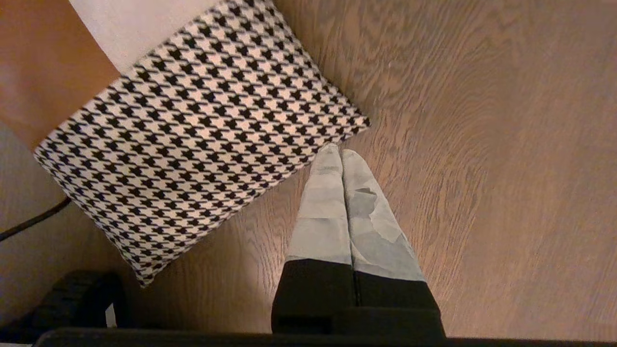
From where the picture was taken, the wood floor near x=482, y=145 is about 533 mm away.
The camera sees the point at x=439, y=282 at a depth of 591 mm.
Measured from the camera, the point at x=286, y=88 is 406 mm away.
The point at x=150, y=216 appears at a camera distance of 427 mm.
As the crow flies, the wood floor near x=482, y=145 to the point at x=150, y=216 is 538 mm.
